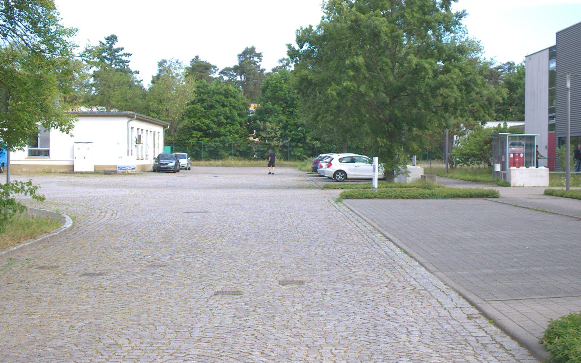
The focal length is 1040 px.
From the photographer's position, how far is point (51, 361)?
7867 millimetres

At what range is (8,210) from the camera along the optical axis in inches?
685

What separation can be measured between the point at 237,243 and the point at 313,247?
1.38m

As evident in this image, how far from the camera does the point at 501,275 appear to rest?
13420 millimetres

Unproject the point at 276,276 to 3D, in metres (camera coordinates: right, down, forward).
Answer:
(-0.18, 1.21, 13.38)

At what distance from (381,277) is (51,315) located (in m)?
4.78

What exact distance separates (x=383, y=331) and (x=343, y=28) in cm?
3528

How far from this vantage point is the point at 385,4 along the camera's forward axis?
43.5 metres

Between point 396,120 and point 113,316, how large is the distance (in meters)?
35.4

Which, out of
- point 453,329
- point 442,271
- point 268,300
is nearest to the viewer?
point 453,329

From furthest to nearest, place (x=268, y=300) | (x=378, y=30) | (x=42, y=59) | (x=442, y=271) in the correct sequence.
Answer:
(x=378, y=30)
(x=42, y=59)
(x=442, y=271)
(x=268, y=300)

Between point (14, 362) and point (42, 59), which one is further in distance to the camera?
point (42, 59)

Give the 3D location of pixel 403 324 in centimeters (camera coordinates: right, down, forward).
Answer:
(108, 135, 989)

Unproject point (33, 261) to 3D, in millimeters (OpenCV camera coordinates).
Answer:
(-3784, 1170, 15278)

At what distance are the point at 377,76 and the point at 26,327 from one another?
33.7 meters

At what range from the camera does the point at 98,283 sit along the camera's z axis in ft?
41.0

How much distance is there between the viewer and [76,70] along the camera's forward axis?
1655 centimetres

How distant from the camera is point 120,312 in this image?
10.4 metres

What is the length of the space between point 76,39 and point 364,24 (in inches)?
1056

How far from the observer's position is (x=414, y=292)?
39.7 feet

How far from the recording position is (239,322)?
971cm

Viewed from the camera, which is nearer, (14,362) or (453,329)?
(14,362)

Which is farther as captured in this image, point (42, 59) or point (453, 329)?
point (42, 59)
